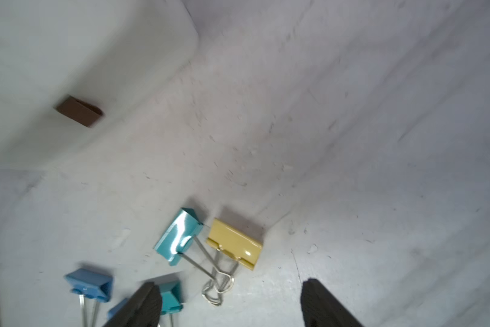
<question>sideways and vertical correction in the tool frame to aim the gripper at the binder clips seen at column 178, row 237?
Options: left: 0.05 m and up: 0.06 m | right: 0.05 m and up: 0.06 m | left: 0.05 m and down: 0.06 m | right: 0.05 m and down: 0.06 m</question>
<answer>left: 0.05 m and down: 0.06 m</answer>
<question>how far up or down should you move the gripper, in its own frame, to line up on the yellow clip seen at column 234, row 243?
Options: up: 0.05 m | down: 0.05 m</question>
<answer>down: 0.05 m</answer>
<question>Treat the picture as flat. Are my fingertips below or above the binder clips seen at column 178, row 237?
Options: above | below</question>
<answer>below</answer>
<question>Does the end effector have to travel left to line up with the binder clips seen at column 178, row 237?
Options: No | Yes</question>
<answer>Yes</answer>
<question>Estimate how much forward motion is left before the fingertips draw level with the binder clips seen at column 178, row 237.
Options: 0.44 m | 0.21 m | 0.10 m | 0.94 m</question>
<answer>0.10 m</answer>
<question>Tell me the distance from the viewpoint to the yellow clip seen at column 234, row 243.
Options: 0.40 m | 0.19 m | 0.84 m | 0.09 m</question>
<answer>0.19 m</answer>
